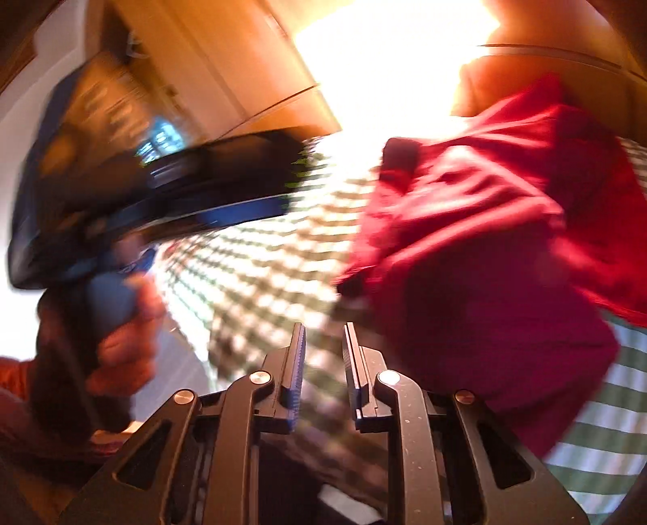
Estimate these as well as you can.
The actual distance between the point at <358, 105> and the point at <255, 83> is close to 0.31 meters.
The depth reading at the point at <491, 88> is 0.30 meters.
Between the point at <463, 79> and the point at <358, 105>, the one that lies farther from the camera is the point at <358, 105>.
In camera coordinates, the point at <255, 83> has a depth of 0.56 meters.
